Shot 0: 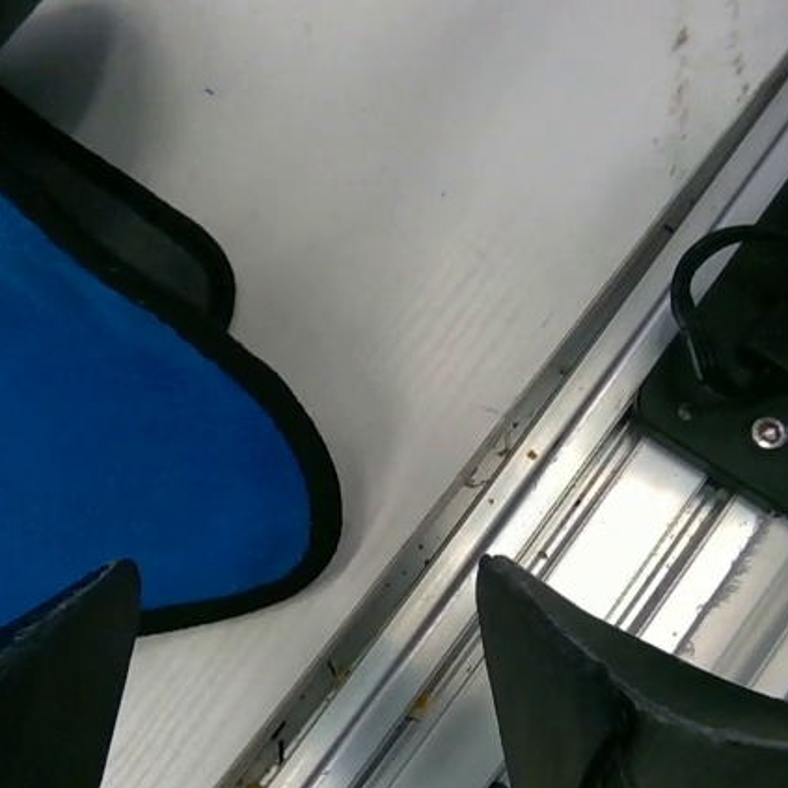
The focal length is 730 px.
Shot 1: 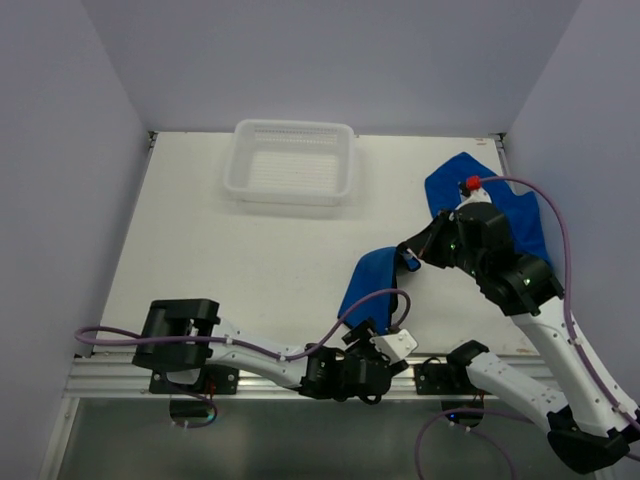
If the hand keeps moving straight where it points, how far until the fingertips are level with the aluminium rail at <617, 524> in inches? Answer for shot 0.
The aluminium rail at <617, 524> is 1.7 inches ahead.
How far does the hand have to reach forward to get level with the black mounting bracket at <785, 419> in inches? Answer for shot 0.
That'd be 2.3 inches.
